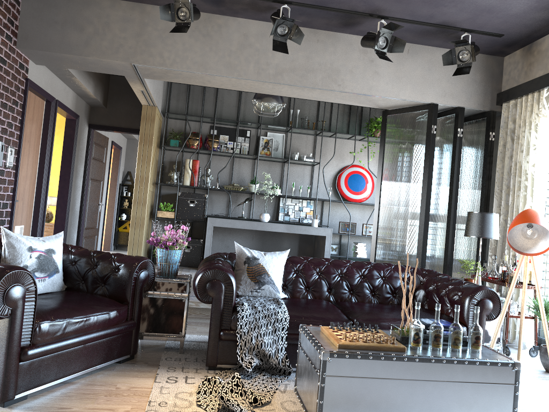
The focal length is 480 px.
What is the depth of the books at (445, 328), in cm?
326.7
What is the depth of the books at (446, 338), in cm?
325.4
